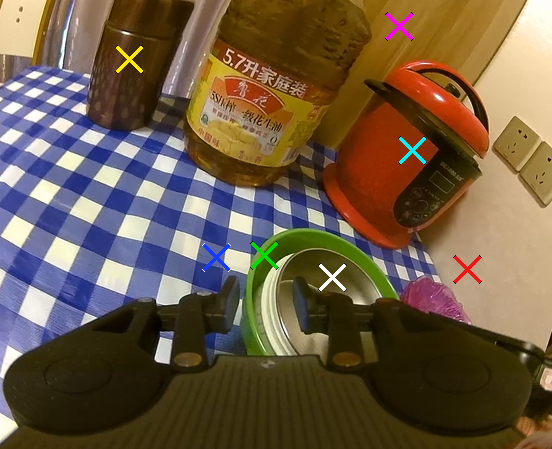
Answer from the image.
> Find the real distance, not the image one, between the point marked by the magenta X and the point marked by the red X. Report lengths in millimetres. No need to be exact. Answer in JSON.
{"answer_mm": 459}
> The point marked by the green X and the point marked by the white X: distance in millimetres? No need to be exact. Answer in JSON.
{"answer_mm": 66}
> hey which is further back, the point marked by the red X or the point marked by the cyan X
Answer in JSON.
{"answer": "point marked by the red X"}
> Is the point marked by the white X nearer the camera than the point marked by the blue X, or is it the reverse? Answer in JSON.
{"answer": "point marked by the white X"}
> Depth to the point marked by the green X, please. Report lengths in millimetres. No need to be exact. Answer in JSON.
{"answer_mm": 186}
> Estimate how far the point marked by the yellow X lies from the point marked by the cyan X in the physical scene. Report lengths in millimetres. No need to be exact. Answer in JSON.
{"answer_mm": 375}
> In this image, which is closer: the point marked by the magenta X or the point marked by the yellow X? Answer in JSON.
{"answer": "point marked by the yellow X"}
